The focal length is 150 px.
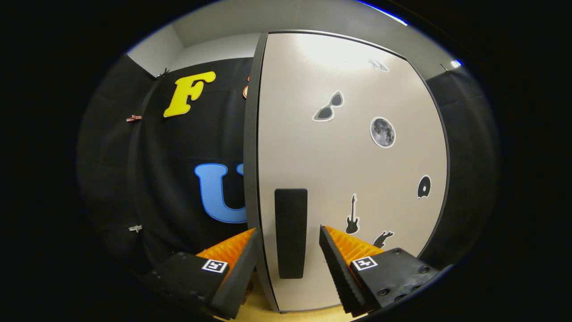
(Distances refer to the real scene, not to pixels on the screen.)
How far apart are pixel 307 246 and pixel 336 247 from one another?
0.073 metres

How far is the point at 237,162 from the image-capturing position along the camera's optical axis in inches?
21.52

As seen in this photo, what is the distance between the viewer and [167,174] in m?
0.491

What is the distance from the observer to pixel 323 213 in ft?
0.510

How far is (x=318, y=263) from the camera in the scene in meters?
0.154

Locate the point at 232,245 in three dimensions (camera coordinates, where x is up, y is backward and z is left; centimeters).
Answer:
(-7.4, -9.7, 4.6)

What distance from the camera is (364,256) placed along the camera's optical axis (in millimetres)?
71

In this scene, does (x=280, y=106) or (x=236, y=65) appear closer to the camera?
(x=280, y=106)

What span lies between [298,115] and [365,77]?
13.4cm

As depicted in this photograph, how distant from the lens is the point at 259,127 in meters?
0.153

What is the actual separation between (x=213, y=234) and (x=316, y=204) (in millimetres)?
579

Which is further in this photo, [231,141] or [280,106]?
[231,141]

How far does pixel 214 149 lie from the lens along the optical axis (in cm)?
53.9

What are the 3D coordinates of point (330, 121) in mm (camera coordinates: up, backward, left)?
(59, -154, -47)

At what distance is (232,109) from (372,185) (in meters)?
0.619

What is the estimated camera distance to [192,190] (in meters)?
0.512

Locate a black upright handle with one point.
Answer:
(290,232)
